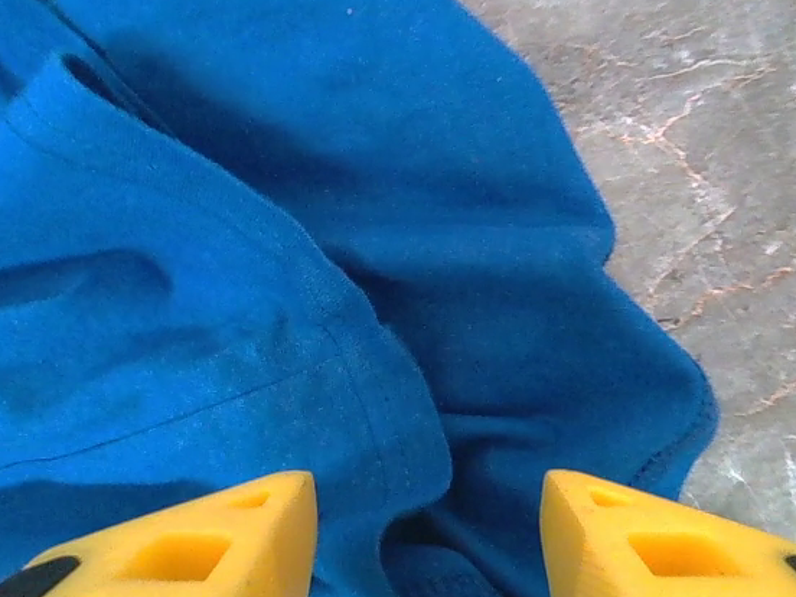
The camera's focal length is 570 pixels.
the fabric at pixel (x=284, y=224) from gripper fingertips - 6 cm
